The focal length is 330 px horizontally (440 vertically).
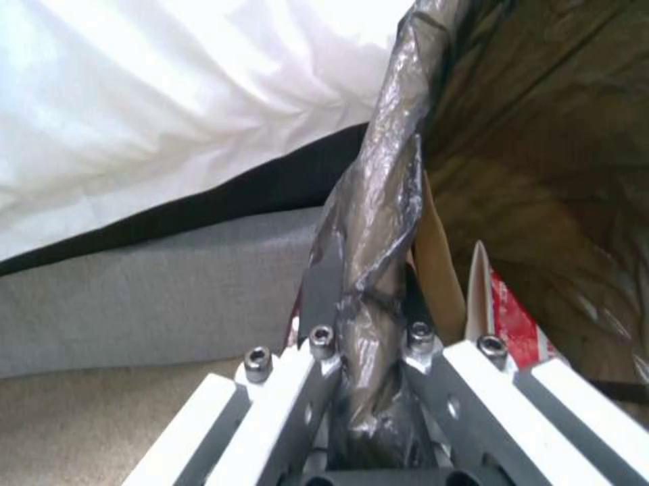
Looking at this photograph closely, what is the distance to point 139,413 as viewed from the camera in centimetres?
45.6

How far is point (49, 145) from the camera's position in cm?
27.9

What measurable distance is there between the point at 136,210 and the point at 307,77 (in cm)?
20.7

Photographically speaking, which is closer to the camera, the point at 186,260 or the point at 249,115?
the point at 249,115

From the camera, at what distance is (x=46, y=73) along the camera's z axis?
0.252 meters

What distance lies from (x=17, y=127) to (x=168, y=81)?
0.398 feet

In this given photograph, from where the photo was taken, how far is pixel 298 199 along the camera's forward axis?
0.450 m

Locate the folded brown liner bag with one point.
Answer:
[376, 270]

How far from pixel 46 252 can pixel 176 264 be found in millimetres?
138

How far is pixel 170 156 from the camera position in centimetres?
32.1

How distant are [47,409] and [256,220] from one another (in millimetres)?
358

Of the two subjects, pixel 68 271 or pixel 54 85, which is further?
pixel 68 271

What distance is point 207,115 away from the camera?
0.304 metres

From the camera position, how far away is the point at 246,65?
293 mm

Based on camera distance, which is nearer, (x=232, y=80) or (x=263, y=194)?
(x=232, y=80)

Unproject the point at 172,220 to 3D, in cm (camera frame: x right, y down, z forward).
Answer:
(-18.5, -2.3, 40.3)

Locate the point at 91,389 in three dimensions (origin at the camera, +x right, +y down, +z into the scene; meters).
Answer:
(-0.339, 0.158, 0.478)

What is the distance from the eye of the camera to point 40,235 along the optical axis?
0.332m
